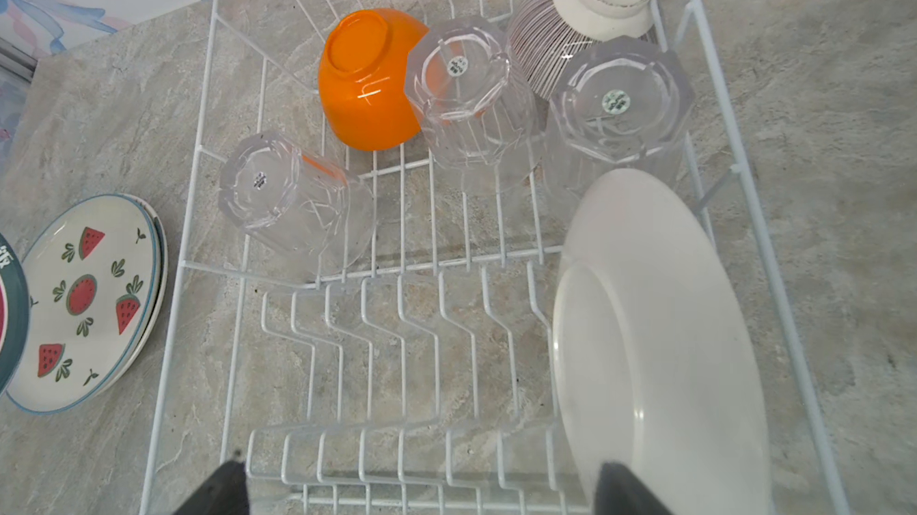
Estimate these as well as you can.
- Relative to the gripper, how far over to the left or right is the orange bowl near column 368, row 78 (cm)?
= left by 3.6
- I want to know the distance between the gripper fingertips and the plain white plate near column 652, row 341. Answer in cm. Leave out the unit.
= 11.4
- Would a move to the left bring the gripper in line with the striped bowl near column 588, row 1? (Y/N)
= N
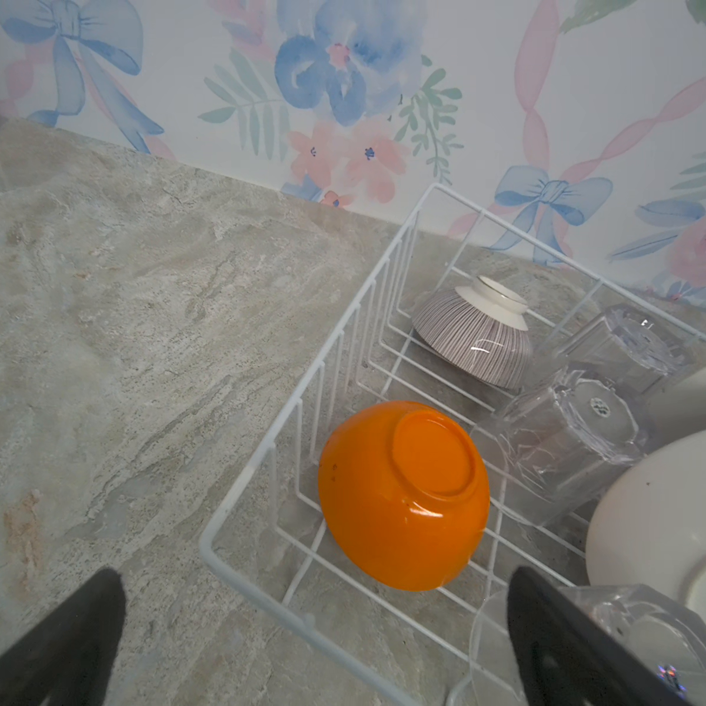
- Relative to the gripper, how far over to the left or right is the striped bowl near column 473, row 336 (cm)?
= right by 13.6
